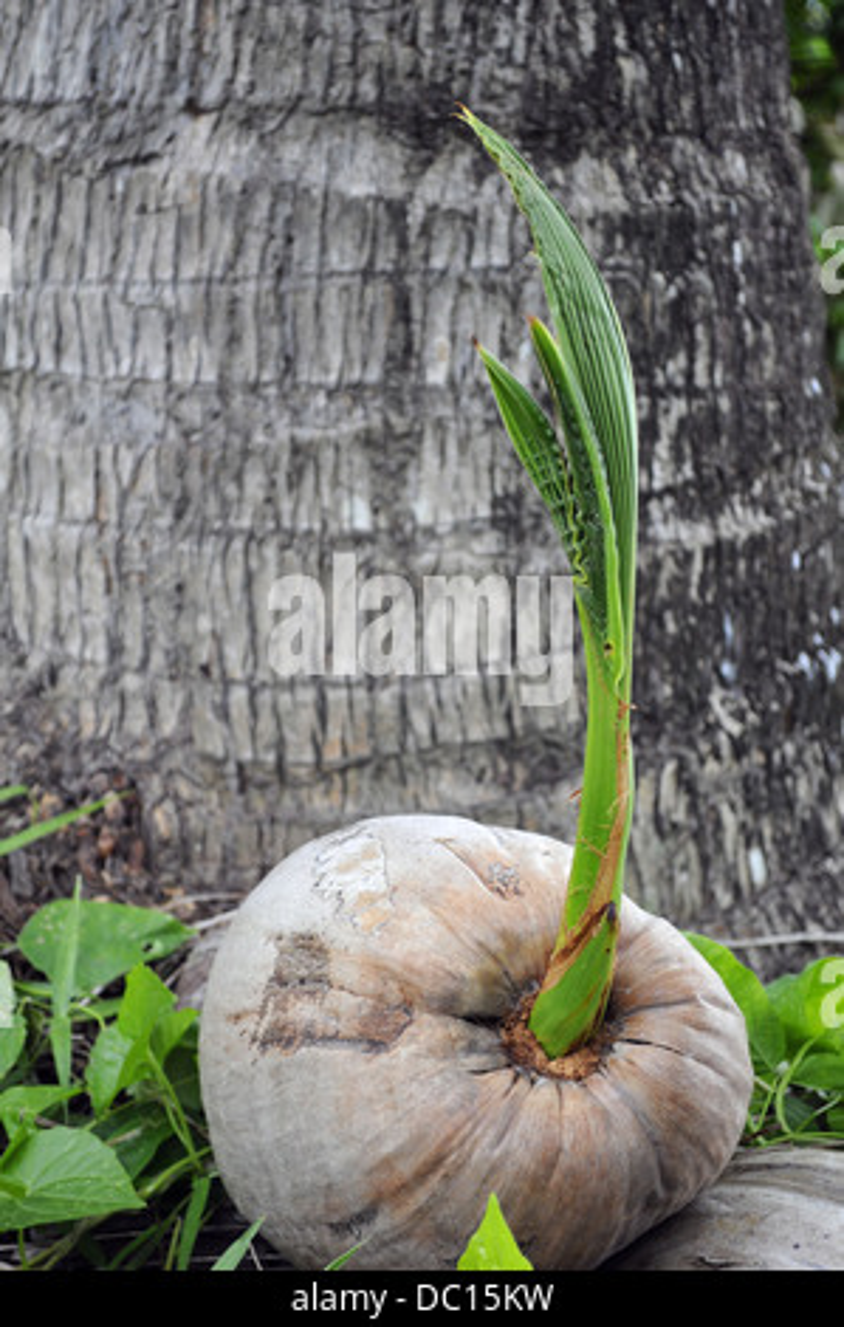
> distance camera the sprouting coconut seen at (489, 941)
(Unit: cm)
92.4 centimeters
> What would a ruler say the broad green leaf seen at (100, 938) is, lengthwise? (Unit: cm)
8.6 centimeters
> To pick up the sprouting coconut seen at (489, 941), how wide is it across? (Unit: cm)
19.3 centimeters
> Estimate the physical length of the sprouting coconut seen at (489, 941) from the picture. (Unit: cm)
42.6 centimeters
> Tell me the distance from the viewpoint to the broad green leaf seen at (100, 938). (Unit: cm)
110.9 centimeters
